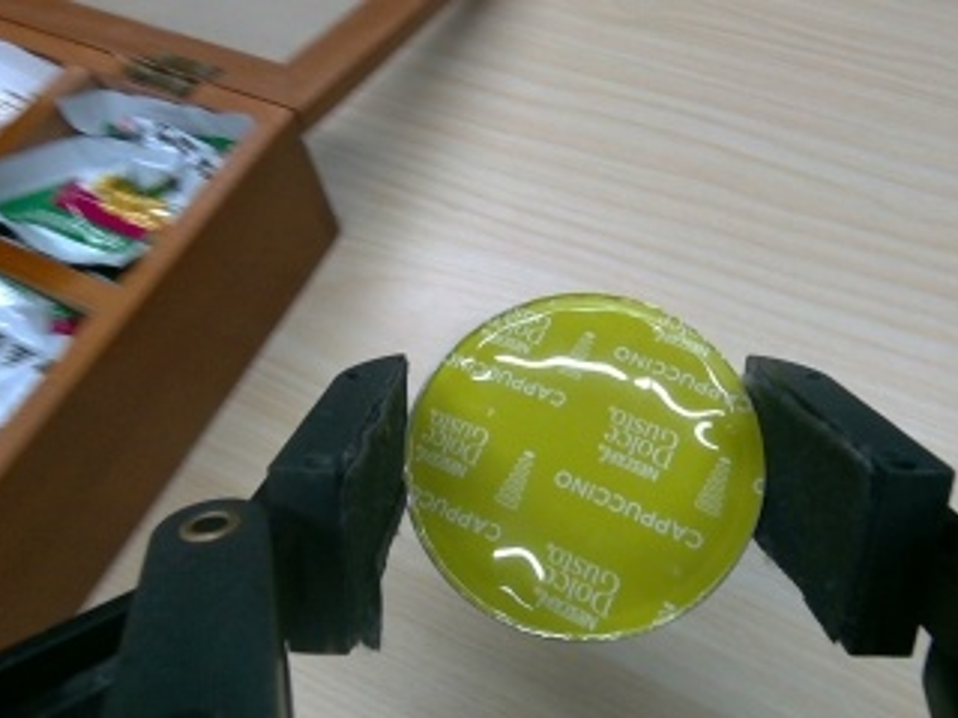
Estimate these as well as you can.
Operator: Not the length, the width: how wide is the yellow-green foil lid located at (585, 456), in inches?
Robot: It measures about 1.8 in.
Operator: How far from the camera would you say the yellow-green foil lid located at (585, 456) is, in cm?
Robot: 7.9 cm from the camera.
